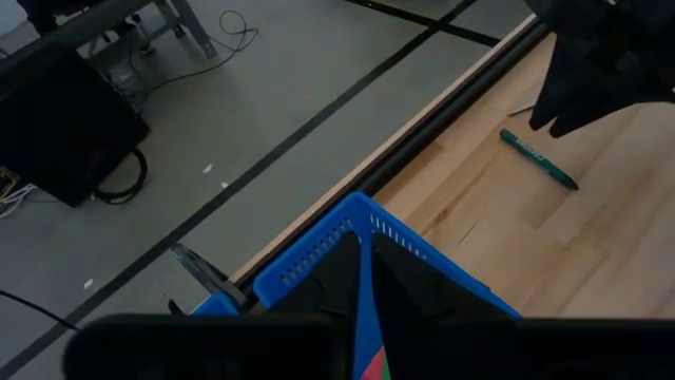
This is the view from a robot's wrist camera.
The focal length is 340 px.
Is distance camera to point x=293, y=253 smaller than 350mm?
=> yep
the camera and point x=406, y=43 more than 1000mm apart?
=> yep
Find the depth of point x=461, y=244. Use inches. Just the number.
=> 11.5
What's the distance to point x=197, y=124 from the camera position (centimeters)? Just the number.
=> 196.5
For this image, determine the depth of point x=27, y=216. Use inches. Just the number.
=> 73.1
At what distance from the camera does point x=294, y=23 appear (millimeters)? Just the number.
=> 2357
